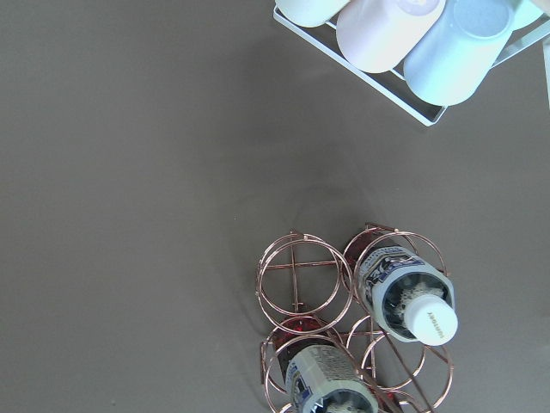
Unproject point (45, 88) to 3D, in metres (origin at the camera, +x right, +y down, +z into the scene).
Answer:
(-0.257, -0.135, 0.446)

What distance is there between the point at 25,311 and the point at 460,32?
0.517 metres

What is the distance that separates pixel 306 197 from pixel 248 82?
5.82 inches

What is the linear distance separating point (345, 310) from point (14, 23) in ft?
1.595

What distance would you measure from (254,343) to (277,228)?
13.7 centimetres

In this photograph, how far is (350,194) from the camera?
18.41 inches

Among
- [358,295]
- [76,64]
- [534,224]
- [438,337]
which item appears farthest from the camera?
[534,224]

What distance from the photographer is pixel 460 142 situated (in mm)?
472

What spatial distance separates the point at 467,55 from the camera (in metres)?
0.329

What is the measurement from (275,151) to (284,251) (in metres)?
0.116

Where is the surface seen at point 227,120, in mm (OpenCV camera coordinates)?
(-55, -101, 458)

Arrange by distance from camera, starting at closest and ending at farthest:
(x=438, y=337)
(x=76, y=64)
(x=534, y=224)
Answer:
1. (x=438, y=337)
2. (x=76, y=64)
3. (x=534, y=224)

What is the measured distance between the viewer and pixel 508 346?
0.482 metres

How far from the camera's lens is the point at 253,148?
460 mm

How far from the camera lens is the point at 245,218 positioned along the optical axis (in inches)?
18.20

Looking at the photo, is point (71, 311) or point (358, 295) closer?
point (358, 295)

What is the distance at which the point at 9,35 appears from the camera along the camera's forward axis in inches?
17.41

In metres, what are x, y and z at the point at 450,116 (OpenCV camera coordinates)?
(0.206, -0.109, 0.471)

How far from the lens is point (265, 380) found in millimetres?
460

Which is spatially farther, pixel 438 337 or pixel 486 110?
pixel 486 110

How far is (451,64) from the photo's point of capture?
341 millimetres

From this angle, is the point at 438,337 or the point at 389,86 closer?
the point at 438,337

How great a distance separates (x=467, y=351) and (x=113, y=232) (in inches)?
17.28
